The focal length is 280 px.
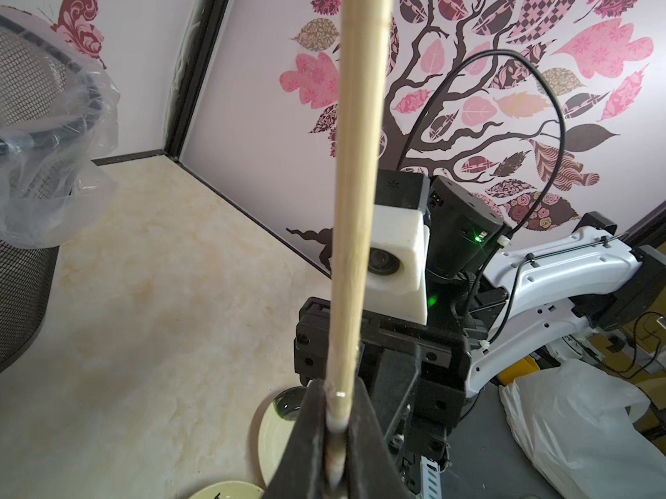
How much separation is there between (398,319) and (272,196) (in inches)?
26.21

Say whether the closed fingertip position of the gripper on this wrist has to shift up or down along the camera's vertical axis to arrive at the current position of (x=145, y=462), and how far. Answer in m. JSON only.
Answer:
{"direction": "down", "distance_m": 0.165}

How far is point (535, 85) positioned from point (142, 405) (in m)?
0.812

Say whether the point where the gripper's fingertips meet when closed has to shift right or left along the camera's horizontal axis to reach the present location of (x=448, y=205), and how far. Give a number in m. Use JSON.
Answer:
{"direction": "right", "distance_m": 0.080}

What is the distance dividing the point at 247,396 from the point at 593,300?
0.468 metres

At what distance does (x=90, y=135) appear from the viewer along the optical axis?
0.204 metres

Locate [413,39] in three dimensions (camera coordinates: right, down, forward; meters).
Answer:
(0.165, -0.407, 0.562)

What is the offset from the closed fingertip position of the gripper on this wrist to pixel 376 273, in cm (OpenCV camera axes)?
(1.9, -3.7, 2.9)

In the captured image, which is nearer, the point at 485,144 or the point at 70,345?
the point at 70,345

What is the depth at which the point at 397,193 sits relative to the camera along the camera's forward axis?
0.117 metres

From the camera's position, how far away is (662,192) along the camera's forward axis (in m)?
0.558

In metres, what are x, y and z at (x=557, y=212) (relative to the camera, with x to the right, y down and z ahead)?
(0.497, -0.078, 0.619)

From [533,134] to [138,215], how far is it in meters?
0.804

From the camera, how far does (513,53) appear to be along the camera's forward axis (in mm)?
482

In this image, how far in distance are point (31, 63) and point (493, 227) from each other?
0.422 metres

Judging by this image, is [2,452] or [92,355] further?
[92,355]

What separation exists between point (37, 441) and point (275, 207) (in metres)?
0.602

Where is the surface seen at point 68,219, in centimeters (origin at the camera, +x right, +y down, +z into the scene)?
(-22.2, -2.4, 23.2)

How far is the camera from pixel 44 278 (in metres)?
0.280

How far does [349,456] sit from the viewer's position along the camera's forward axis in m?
0.069

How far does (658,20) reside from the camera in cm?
46.5

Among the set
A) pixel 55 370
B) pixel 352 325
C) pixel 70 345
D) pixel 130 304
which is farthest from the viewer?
pixel 130 304

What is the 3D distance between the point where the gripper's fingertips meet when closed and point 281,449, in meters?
0.360

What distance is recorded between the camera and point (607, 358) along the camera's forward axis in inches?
26.01

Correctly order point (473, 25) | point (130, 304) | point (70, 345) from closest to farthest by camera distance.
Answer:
point (70, 345)
point (130, 304)
point (473, 25)

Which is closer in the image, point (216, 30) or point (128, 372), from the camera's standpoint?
point (128, 372)

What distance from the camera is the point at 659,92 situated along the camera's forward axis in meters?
0.500
